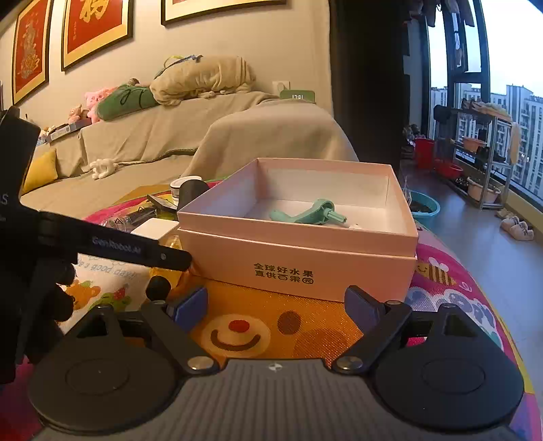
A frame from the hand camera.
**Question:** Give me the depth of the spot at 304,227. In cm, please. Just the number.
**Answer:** 17.3

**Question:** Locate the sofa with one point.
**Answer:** 190,135

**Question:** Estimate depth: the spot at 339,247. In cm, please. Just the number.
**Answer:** 17.2

